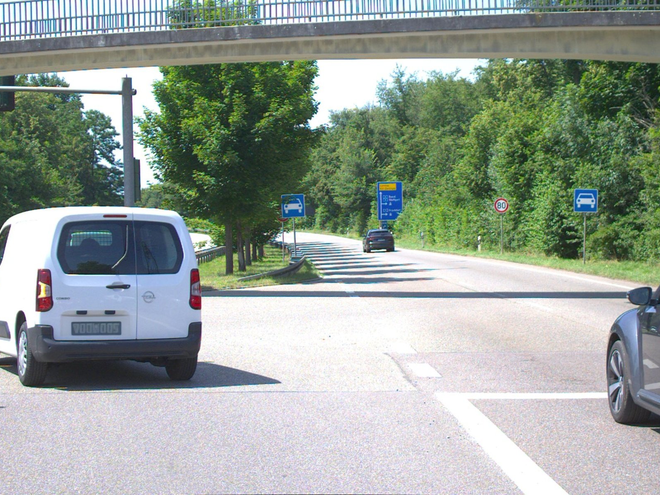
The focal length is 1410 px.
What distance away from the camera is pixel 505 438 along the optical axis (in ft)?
35.1

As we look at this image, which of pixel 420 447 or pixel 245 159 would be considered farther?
pixel 245 159

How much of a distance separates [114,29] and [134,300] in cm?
2141

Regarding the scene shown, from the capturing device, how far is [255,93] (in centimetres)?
4383

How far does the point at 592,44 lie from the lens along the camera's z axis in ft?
104

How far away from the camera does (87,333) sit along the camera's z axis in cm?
1348

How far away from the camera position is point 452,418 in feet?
39.0

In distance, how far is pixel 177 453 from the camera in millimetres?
9855

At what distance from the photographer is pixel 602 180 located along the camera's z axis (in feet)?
175

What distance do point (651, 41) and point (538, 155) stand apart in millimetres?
35489

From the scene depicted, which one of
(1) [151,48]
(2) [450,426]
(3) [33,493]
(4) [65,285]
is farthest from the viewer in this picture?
(1) [151,48]

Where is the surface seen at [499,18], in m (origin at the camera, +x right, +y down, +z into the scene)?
(3.74, -5.03, 31.30)

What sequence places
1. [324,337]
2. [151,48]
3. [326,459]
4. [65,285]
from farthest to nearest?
[151,48] → [324,337] → [65,285] → [326,459]

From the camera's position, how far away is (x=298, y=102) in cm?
4462

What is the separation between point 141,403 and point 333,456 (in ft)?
11.3

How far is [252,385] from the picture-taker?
47.2 feet

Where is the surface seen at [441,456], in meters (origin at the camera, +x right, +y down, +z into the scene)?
(0.77, 1.43, 9.74)

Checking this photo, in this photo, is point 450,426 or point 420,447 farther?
point 450,426

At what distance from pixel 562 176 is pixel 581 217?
4.09 m

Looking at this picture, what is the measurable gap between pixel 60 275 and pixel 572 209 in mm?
49486

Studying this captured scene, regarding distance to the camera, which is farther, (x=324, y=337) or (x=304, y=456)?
(x=324, y=337)

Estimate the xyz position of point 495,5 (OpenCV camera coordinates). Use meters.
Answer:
(4.02, -5.82, 34.32)

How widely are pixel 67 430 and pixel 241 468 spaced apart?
2.24 m
